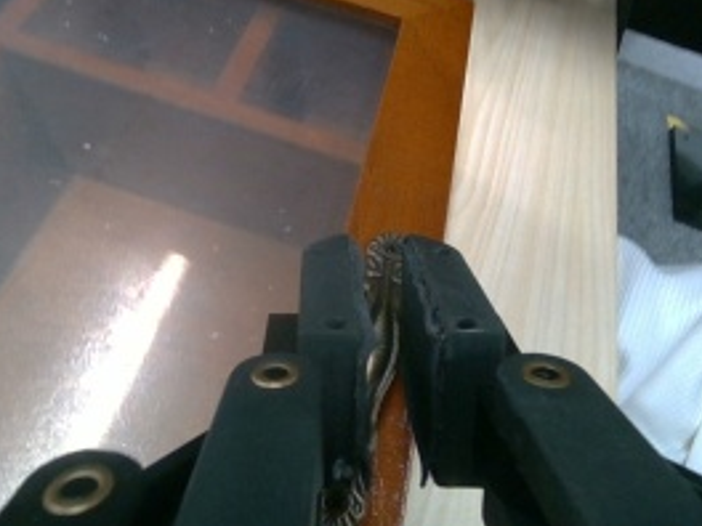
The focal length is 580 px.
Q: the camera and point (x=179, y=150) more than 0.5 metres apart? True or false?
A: False.
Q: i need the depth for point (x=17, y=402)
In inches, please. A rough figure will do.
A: 5
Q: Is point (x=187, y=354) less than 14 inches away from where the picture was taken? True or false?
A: True.
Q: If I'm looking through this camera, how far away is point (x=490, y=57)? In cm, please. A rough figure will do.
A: 29
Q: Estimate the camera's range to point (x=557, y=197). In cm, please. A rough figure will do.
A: 25
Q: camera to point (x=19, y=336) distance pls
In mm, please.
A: 153
